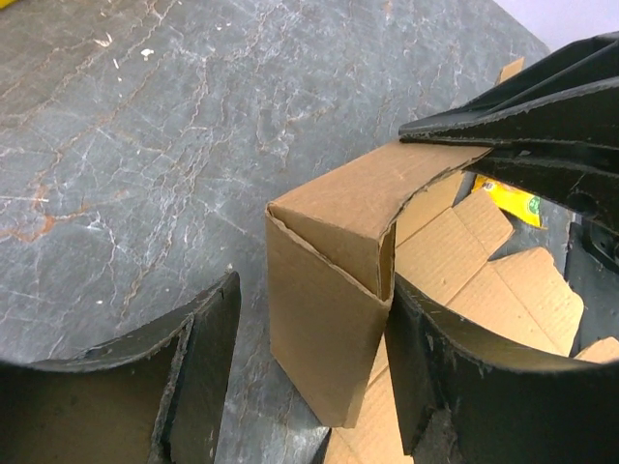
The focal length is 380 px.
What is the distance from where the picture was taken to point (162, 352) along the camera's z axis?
0.075m

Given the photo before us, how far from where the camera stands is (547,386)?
44mm

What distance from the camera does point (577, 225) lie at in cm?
35.9

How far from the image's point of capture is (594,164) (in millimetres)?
108

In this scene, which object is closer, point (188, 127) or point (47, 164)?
point (47, 164)

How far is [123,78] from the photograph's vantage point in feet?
0.750

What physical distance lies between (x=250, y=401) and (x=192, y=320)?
3.90 inches

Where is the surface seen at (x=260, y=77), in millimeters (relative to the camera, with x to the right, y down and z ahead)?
(-40, -114, 277)

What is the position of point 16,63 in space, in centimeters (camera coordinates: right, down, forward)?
(-16.3, -9.3, 20.6)

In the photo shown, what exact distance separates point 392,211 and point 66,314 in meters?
0.147

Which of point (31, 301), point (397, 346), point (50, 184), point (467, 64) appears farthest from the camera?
point (467, 64)

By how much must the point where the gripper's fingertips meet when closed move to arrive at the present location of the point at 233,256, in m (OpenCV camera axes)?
(-0.042, -0.007, 0.057)

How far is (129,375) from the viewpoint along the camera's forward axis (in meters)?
0.061

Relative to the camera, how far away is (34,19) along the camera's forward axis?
0.222 m

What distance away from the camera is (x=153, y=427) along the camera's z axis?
7.0 cm

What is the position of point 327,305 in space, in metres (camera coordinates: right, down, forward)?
(0.004, 0.025, 0.128)

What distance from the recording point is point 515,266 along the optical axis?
0.972ft

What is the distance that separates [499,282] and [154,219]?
0.789 feet

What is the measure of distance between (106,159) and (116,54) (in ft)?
0.265

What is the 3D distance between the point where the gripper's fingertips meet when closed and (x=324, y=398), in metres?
0.056

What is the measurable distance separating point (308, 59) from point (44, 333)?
0.262 metres

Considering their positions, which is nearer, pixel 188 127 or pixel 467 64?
pixel 188 127

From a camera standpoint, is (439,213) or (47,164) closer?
(47,164)

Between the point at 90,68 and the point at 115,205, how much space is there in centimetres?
9.4

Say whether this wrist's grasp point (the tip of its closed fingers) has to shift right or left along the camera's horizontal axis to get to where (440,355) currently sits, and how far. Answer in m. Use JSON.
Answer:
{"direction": "right", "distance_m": 0.028}

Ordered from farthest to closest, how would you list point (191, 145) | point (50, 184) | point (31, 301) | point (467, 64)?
point (467, 64)
point (191, 145)
point (50, 184)
point (31, 301)

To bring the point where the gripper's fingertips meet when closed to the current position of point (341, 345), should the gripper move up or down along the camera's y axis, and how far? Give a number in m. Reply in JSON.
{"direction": "down", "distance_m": 0.020}
